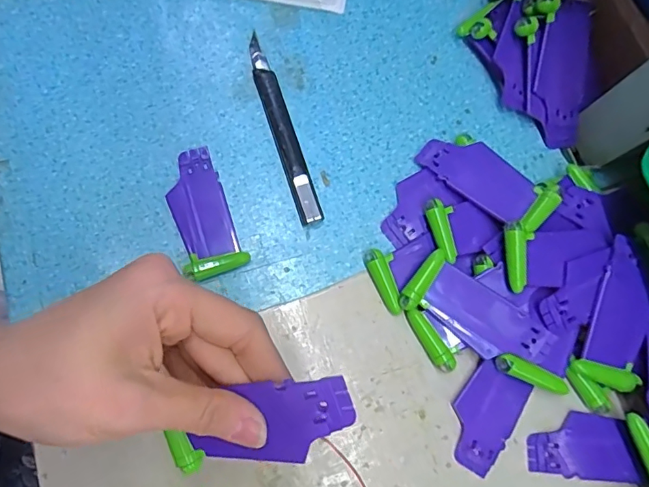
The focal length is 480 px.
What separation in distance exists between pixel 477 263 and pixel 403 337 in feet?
0.225

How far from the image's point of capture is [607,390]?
0.324 metres

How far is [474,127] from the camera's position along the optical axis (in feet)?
1.194

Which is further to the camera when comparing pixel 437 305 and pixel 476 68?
pixel 476 68

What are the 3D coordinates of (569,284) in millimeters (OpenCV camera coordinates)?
(150, 25, 318)

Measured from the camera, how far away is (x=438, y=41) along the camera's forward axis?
1.237ft

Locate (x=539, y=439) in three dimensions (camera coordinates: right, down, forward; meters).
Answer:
(0.132, 0.121, 0.318)

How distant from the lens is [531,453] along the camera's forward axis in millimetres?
317

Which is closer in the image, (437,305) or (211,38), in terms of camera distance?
(437,305)

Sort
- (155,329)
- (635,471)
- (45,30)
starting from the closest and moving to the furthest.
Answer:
(155,329) < (635,471) < (45,30)

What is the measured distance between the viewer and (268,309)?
318mm

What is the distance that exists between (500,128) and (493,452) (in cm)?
22.0

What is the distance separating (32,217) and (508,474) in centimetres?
34.8

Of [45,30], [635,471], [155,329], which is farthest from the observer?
[45,30]

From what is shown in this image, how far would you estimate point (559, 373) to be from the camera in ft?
1.033

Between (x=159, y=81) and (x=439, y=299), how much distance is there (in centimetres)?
25.1

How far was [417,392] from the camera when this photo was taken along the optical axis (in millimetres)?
319

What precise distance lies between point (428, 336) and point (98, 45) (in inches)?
12.43

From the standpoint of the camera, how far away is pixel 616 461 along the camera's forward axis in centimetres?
31.6

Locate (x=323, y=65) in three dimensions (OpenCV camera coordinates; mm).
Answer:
(-2, -134, 363)

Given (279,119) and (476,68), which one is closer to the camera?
(279,119)

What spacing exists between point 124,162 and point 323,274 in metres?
0.160

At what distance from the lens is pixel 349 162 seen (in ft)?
1.145
